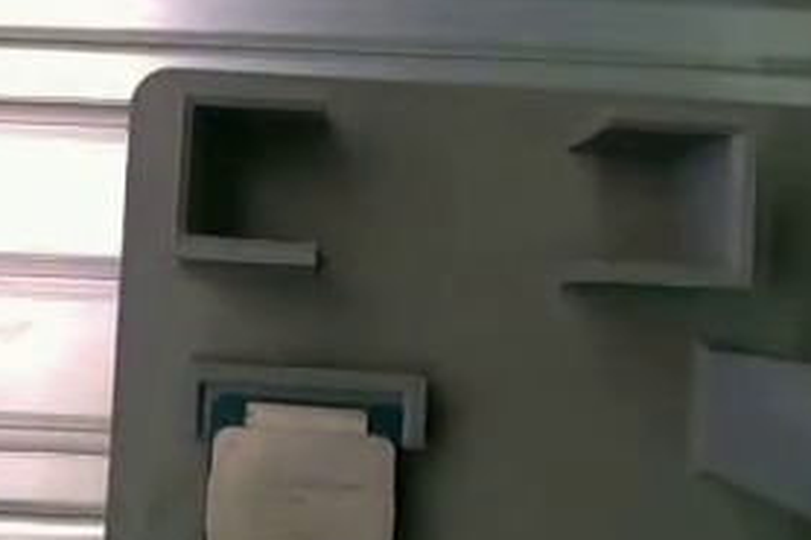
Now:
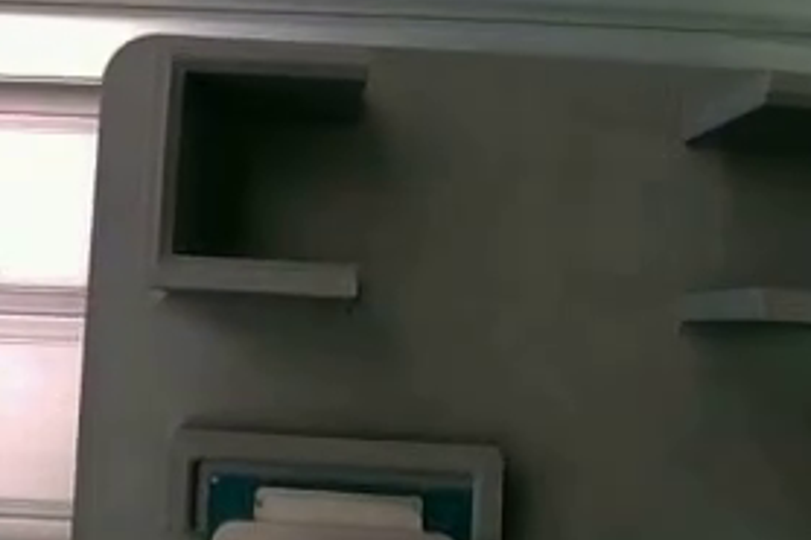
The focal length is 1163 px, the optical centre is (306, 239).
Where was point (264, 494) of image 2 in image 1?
[252, 408]
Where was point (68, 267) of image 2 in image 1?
[104, 242]
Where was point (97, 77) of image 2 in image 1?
[125, 100]
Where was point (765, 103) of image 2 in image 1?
[610, 127]
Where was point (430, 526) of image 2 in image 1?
[372, 431]
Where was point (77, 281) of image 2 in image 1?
[112, 253]
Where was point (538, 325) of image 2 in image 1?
[456, 286]
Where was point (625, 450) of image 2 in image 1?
[521, 379]
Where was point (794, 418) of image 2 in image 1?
[648, 356]
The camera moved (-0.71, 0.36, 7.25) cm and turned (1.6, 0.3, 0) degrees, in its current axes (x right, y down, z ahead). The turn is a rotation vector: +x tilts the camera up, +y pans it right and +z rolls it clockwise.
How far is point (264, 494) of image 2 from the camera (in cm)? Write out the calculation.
Match in image 1: (252, 408)
Lens distortion: small
Corrected for the turn = (252, 408) rotated by (-1.6, -0.3, 0) degrees = (246, 441)
Disparity in y = 441 − 494 = -53 px
Pixels from centre = 441 − 239 = 202 px
Depth = (focal length × move down − pixels from centre × move ahead) / disparity = (1163 × 0.36 − 202 × 7.25) / (-53) = (418.68 − 1464.5) / (-53) = -1045.82 / (-53) = 19.7 cm
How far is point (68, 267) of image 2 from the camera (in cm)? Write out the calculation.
Match in image 1: (104, 242)
Lens distortion: small
Corrected for the turn = (104, 242) rotated by (-1.6, -0.3, 0) degrees = (98, 275)
Disparity in x = 98 − 68 = 30 px
Pixels from centre = 98 − 306 = -208 px
Depth = (focal length × move right − pixels from centre × move ahead) / disparity = (1163 × (-0.71) − (-208) × 7.25) / 30 = (-825.73 − (-1508)) / 30 = 682.27 / 30 = 22.7 cm
